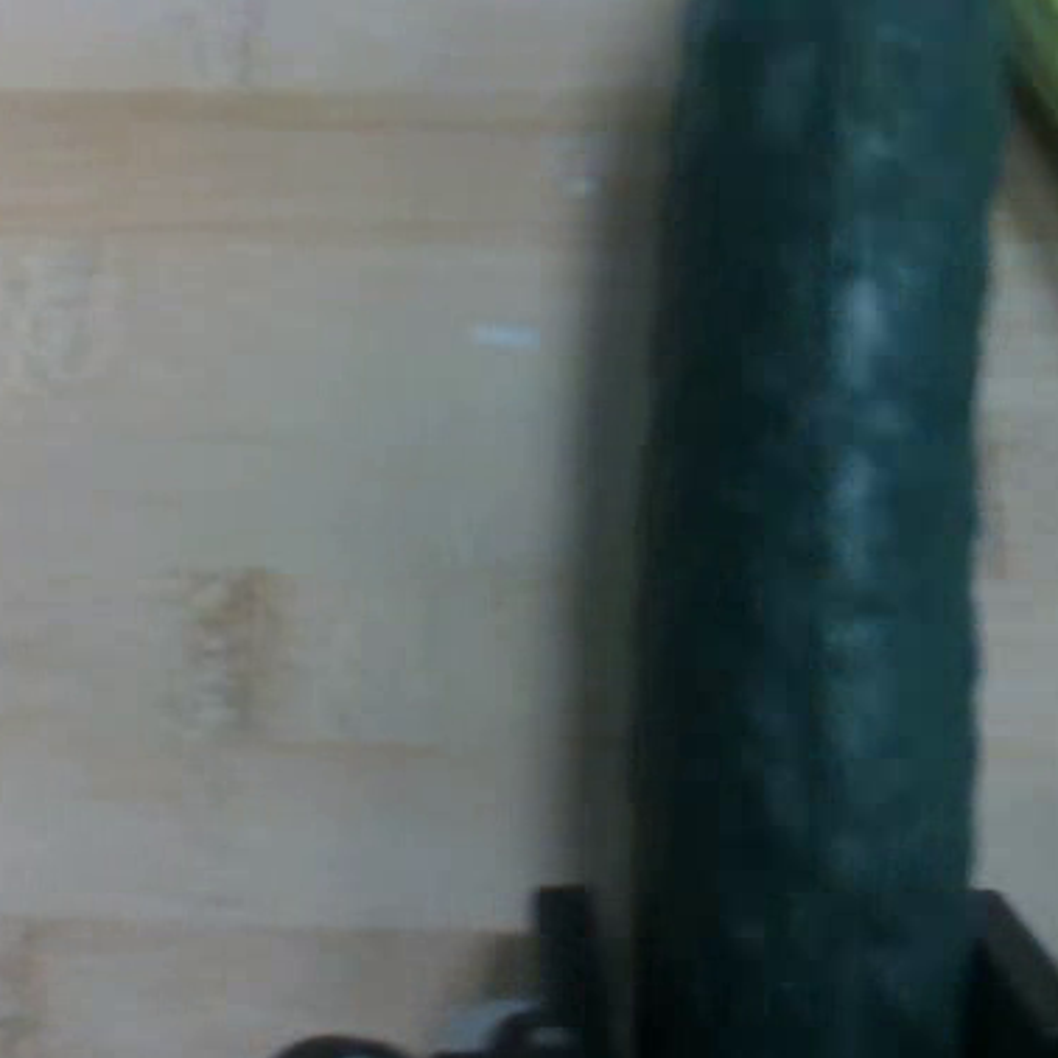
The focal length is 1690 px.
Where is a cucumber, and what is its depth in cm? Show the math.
Location: (804, 731)
Opposite edges: (642, 604), (972, 617)
Span in pixels = √((972 − 642)² + (617 − 604)²) = 330 px
True span ≈ 3.3 cm
Distance = focal length × true span ÷ span in pixels = 1690 × 3.3 ÷ 330 = 16.9 cm
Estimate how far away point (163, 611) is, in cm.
22.3
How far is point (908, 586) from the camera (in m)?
0.164
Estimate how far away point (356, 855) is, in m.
0.215
